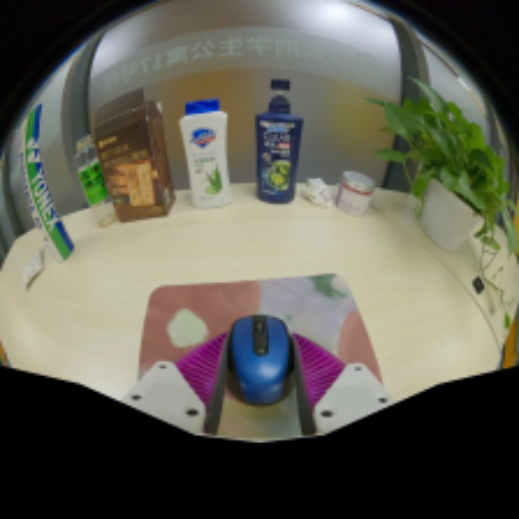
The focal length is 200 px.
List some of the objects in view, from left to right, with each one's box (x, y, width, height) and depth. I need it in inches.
- brown box: [95, 90, 81, 132]; 8.6 in
- mouse pad: [139, 273, 243, 167]; 8.3 in
- white bottle: [178, 100, 54, 109]; 10.0 in
- dark blue shampoo bottle: [255, 79, 49, 125]; 10.9 in
- crumpled white tissue: [304, 178, 30, 28]; 14.7 in
- small white can: [336, 171, 39, 44]; 13.1 in

